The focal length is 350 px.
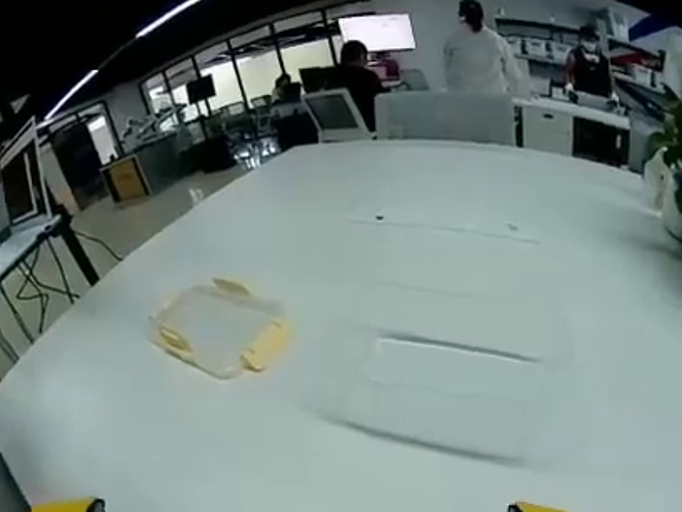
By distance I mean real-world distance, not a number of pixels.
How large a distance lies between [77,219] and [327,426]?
655.6 cm

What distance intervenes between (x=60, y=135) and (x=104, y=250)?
3.539 m

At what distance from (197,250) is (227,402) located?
1.205 ft

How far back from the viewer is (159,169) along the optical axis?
4623 millimetres

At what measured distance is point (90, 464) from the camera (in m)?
0.227

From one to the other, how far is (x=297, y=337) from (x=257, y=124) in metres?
5.403

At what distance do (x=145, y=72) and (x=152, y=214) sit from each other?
380.1cm

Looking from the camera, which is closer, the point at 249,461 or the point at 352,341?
the point at 249,461

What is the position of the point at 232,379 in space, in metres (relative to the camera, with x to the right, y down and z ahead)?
(-0.104, 0.116, 0.309)

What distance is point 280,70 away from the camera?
5.235 metres

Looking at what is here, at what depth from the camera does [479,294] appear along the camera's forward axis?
366mm

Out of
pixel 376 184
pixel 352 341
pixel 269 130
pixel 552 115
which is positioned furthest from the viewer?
pixel 269 130

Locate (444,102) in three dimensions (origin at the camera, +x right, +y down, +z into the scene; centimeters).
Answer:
(32.9, -49.8, 101.0)

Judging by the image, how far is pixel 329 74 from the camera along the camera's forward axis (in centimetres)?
441.1

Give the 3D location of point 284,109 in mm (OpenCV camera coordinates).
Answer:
(-698, -2030, 4459)

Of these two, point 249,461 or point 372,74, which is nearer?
point 249,461

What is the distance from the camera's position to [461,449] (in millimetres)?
215

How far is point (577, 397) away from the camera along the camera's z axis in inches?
9.12

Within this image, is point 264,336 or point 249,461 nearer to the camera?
point 249,461

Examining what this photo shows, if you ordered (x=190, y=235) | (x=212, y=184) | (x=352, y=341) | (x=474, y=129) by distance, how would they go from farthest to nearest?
(x=212, y=184)
(x=474, y=129)
(x=190, y=235)
(x=352, y=341)

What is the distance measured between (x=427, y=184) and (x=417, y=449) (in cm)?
55.6

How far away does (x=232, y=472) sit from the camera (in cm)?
21.9

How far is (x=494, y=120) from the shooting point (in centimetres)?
96.7
